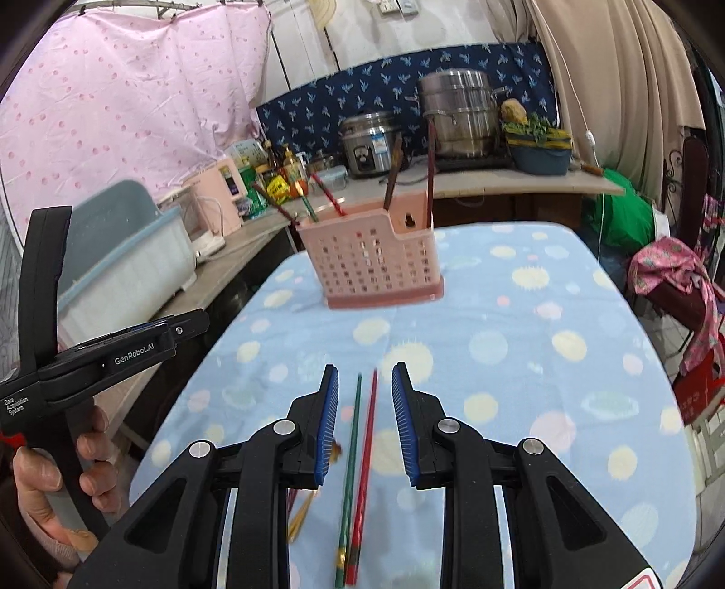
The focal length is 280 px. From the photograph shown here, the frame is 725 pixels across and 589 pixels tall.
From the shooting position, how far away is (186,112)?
73.2cm

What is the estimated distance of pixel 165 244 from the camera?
466 millimetres

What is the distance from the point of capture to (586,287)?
321 millimetres

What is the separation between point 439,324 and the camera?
0.358 meters

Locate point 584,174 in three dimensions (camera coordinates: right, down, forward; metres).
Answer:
(0.750, -0.443, 0.660)

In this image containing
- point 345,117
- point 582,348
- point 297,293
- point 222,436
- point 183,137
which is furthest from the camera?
point 345,117

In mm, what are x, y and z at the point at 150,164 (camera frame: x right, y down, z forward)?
(-704, -459, 633)

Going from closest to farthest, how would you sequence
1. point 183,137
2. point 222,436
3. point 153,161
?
point 222,436 → point 153,161 → point 183,137

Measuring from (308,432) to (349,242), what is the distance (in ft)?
1.046

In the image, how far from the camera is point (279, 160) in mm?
1176

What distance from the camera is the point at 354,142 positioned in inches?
36.85

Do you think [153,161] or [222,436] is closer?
[222,436]

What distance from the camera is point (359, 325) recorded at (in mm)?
402

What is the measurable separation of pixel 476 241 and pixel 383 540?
50.1cm

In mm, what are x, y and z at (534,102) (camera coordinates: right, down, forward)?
(711, -849, 782)

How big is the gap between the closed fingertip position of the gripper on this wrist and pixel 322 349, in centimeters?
26.2

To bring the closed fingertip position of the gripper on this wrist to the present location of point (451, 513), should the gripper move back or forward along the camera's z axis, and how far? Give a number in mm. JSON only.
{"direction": "back", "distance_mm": 84}

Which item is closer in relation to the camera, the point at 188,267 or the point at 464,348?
the point at 464,348

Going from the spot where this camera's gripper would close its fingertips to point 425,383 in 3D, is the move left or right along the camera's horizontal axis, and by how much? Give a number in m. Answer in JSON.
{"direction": "right", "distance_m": 0.065}

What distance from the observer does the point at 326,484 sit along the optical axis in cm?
22.6

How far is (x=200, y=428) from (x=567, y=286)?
0.561 m

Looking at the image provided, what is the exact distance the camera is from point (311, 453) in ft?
0.222

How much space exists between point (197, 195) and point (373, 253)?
2.223ft

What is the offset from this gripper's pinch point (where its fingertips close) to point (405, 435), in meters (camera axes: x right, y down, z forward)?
(0.011, 0.003, -0.051)

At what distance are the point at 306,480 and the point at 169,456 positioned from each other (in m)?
0.375

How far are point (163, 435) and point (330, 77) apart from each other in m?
1.427

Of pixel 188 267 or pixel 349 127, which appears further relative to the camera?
pixel 349 127
